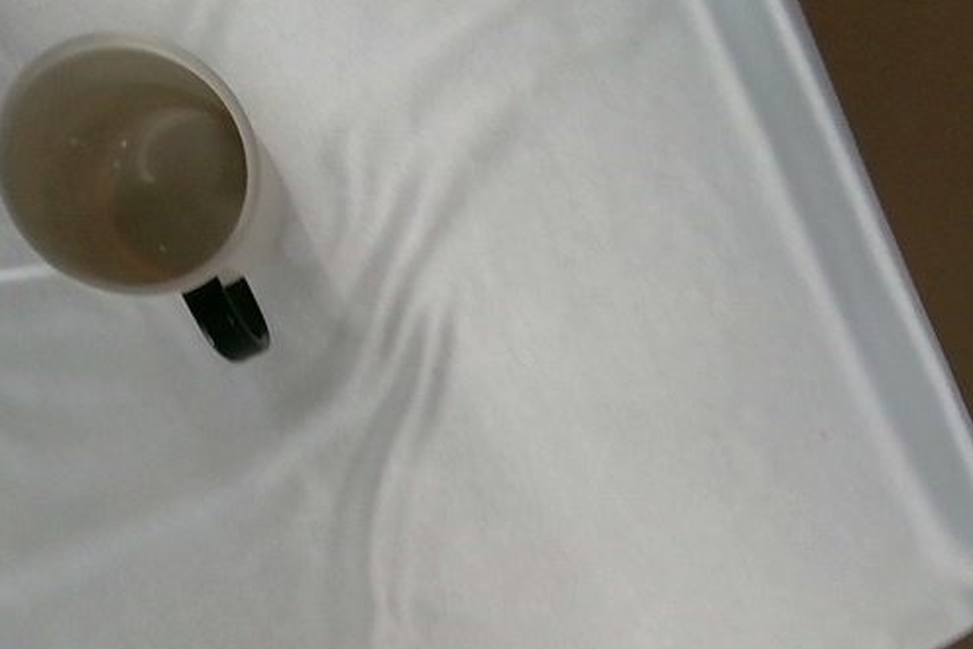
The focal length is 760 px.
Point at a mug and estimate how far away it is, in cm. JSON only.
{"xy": [138, 179], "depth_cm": 35.3}
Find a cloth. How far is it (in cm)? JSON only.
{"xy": [596, 435], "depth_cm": 40.3}
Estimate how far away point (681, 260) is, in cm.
39.5
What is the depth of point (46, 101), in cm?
27.8
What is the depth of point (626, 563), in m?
0.415
